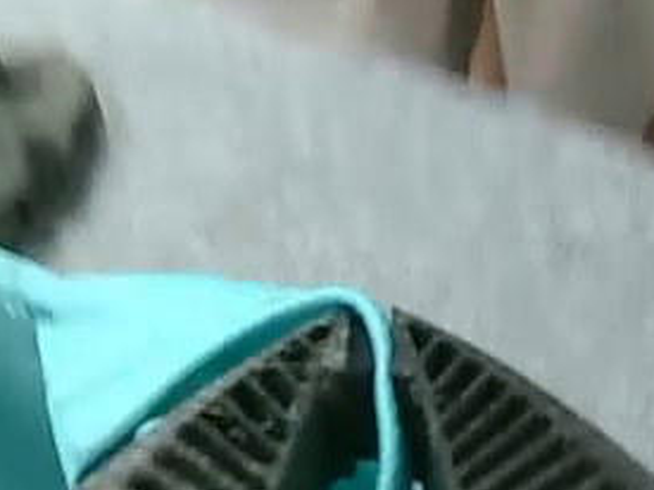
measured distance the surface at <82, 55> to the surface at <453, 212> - 0.219 metres.
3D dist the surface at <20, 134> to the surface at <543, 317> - 0.249 metres.
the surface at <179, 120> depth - 0.536 metres.
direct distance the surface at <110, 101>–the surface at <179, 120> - 0.040 metres.
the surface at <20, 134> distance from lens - 0.506 metres.
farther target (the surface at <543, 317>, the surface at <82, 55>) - The surface at <82, 55>.
